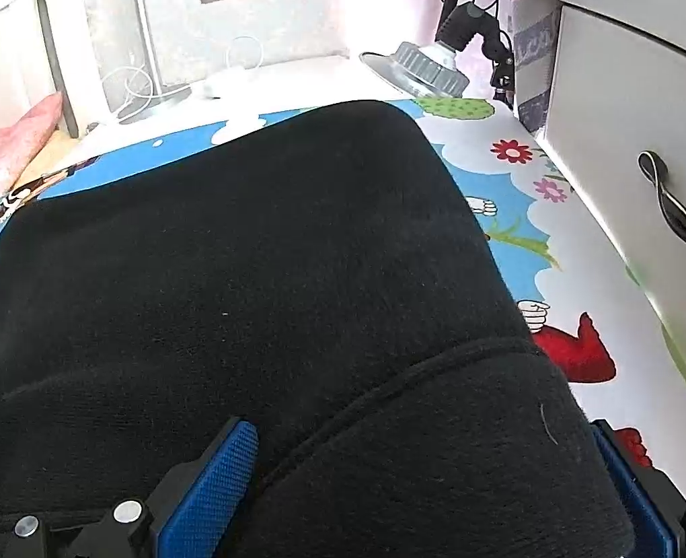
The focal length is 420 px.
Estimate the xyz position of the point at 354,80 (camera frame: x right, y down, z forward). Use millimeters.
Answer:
(6, -315, 610)

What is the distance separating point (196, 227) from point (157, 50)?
0.790m

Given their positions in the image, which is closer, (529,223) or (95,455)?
(95,455)

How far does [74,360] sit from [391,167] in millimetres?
143

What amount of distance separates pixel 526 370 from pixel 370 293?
0.170ft

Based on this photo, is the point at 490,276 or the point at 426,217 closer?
the point at 490,276

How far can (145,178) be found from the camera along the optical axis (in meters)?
0.202

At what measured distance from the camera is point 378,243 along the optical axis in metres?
0.134

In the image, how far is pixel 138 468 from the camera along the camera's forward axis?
105 millimetres

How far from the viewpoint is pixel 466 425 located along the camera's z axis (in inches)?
2.89

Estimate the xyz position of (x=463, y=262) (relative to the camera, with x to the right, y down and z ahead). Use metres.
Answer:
(0.034, -0.005, 0.117)

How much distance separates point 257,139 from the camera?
0.194 meters

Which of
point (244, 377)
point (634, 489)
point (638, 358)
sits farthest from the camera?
point (638, 358)

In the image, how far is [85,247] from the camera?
0.178m

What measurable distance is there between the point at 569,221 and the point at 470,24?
1.191ft

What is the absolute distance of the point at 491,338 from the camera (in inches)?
3.56

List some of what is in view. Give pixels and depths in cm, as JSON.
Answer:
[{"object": "clamp lamp", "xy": [421, 65], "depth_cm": 48.2}, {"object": "black pants", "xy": [259, 301], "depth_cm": 13.9}]

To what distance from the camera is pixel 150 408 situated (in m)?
0.119
